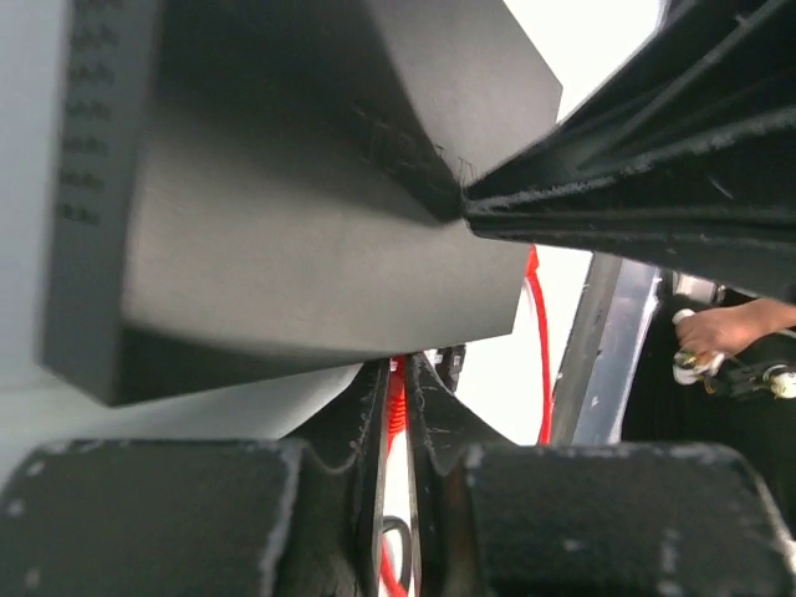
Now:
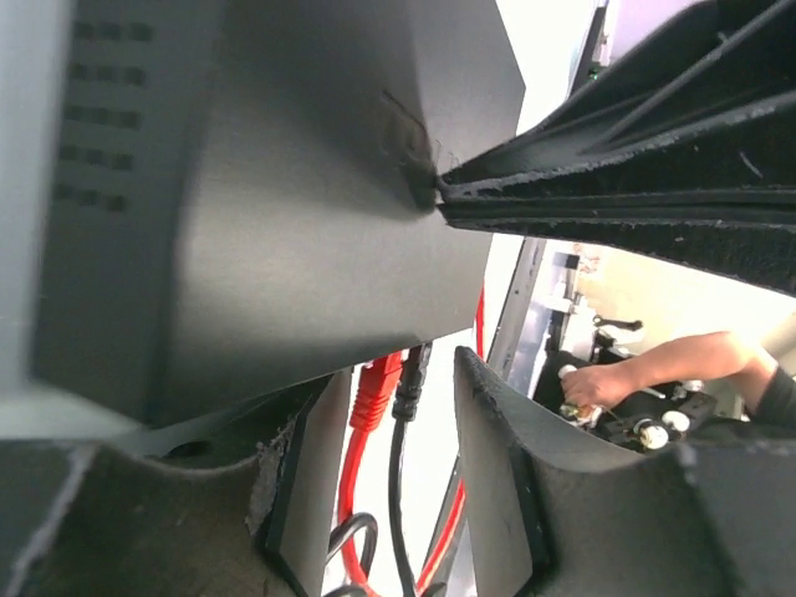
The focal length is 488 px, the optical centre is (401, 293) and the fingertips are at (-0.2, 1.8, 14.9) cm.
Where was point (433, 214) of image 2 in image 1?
[459, 224]
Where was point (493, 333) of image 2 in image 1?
[580, 292]
